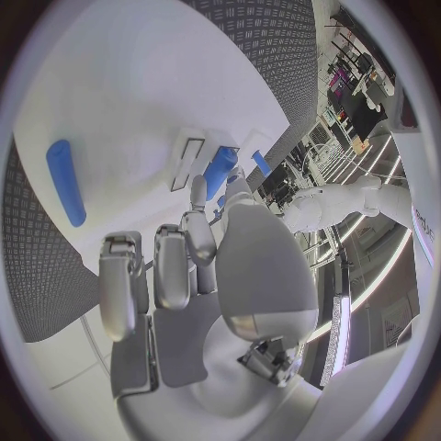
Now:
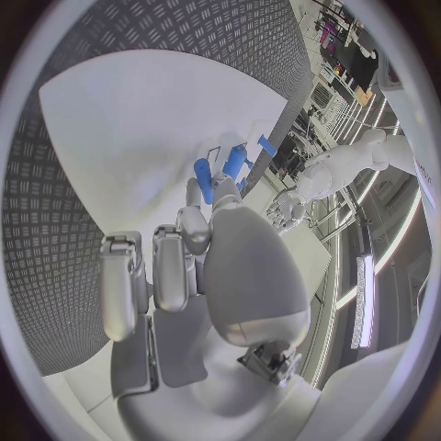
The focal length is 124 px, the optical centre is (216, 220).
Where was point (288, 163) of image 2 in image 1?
[276, 192]
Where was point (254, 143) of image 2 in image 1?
[248, 156]
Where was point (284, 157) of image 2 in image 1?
[273, 185]
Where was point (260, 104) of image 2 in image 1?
[263, 112]
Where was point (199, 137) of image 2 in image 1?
[180, 118]
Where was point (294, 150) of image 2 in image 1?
[285, 180]
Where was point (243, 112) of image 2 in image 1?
[242, 112]
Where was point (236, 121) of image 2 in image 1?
[232, 119]
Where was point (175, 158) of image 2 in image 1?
[142, 135]
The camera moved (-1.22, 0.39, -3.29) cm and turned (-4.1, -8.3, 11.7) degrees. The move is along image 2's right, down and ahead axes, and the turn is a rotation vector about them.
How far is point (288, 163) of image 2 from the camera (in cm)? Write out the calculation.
Match in image 1: (276, 192)
Lens distortion: too large to triangulate
Depth by eye ≈ 168.8 cm
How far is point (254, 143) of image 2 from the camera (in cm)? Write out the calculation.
Match in image 1: (248, 156)
Lens distortion: too large to triangulate
Depth by eye ≈ 24.2 cm
